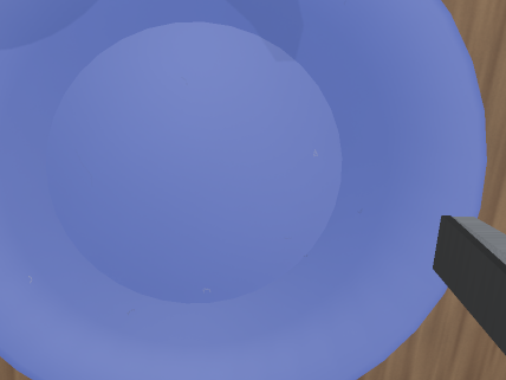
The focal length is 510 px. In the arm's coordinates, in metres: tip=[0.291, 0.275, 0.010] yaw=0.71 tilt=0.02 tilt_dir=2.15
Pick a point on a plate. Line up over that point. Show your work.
Plate: at (194, 146)
Where the gripper would land: (197, 141)
Gap right in the image: about -0.001 m
Gap up in the image: about -0.002 m
Image right, in the arm's axes = (cos(yaw), sin(yaw)) = (cos(0.71), sin(0.71)) = (0.758, 0.652)
Image up, in the arm's axes = (-sin(yaw), cos(yaw)) = (-0.652, 0.758)
Move = gap right * image right + gap up * image up = -0.001 * (0.758, 0.652) + (-0.002) * (-0.652, 0.758) = (0.001, -0.002) m
Goal = tip + move = (0.291, 0.275) + (0.001, -0.002) = (0.292, 0.273) m
Distance to move = sqrt(0.001^2 + (-0.002)^2) = 0.002 m
Already lined up (within 0.02 m)? 0.002 < 0.02, so yes
